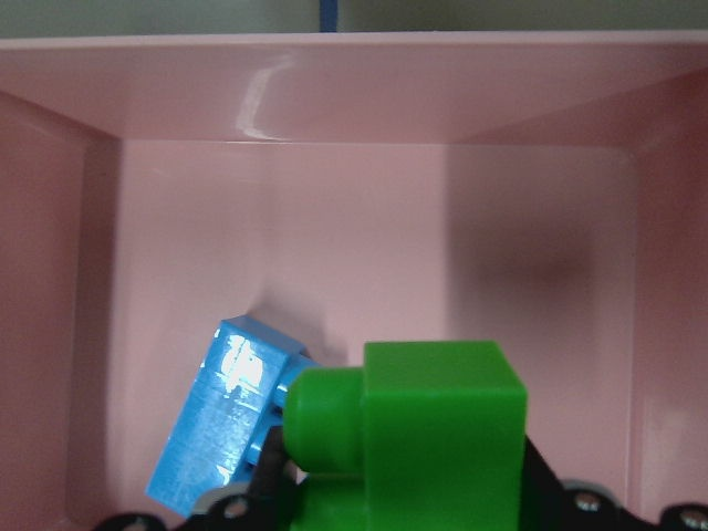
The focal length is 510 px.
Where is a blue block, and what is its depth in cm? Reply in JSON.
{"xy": [251, 364], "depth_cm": 24.2}
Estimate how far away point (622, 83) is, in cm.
19.6
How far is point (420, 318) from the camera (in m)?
0.268
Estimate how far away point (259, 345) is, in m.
0.243
